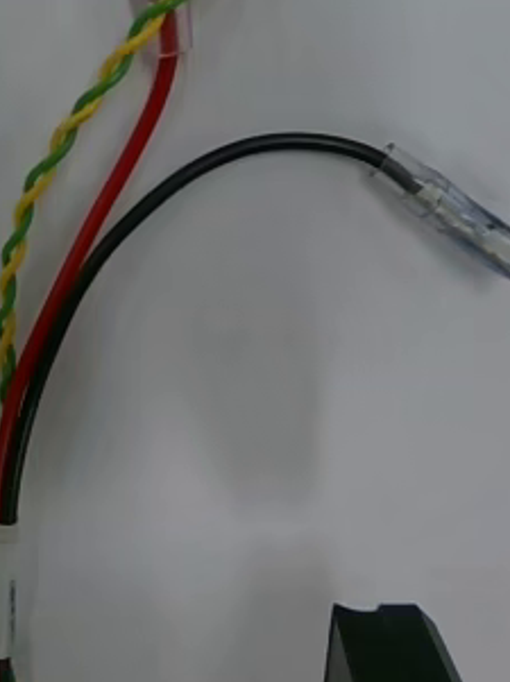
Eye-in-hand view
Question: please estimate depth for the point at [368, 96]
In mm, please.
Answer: 103 millimeters

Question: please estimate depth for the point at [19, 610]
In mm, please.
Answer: 129 millimeters

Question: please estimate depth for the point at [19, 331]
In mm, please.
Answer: 109 millimeters

